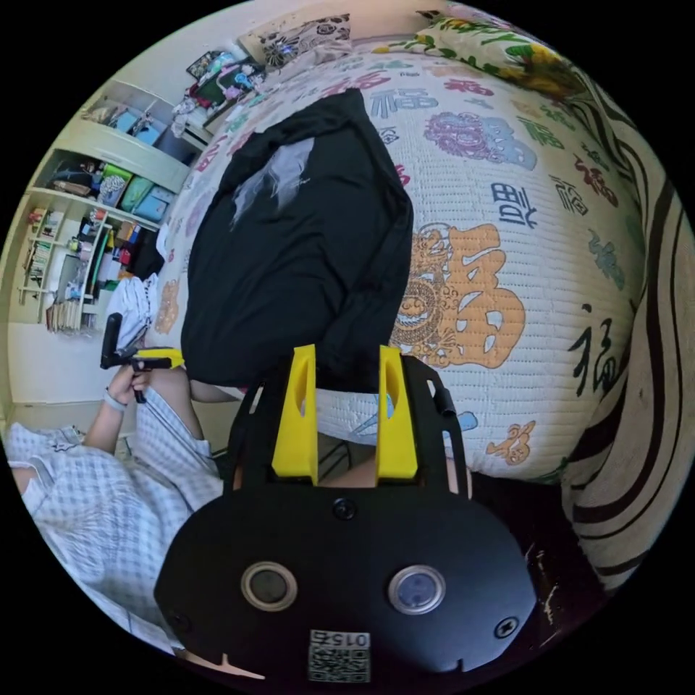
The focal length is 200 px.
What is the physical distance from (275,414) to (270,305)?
199mm

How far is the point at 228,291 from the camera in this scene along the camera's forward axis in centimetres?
27.5

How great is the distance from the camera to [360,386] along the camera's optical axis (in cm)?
19.5

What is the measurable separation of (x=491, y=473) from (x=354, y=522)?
21.8cm

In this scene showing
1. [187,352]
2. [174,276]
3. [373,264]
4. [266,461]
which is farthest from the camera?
[174,276]

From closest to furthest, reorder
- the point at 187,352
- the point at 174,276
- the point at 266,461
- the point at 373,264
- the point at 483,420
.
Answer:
1. the point at 266,461
2. the point at 483,420
3. the point at 373,264
4. the point at 187,352
5. the point at 174,276

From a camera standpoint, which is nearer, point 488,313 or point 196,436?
point 488,313

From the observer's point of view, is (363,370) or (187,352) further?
(187,352)

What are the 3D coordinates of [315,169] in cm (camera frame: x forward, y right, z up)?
(22.6, -4.5, 26.7)

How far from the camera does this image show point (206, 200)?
14.46 inches

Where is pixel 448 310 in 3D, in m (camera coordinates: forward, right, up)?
(0.174, 0.096, 0.038)

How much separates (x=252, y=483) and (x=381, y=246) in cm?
21.5

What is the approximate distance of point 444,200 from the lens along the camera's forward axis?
0.17 meters

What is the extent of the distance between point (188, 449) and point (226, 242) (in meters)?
0.40

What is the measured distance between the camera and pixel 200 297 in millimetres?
306

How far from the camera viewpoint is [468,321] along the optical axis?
6.56 inches

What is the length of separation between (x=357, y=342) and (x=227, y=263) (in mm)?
258

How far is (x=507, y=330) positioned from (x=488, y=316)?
0.02 meters

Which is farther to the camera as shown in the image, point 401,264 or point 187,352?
point 187,352

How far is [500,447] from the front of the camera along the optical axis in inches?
5.94

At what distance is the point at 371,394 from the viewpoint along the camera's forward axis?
0.638 feet

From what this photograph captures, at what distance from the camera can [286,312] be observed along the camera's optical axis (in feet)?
0.77

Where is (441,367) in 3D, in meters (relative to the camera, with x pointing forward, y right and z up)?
(0.173, 0.087, -0.014)
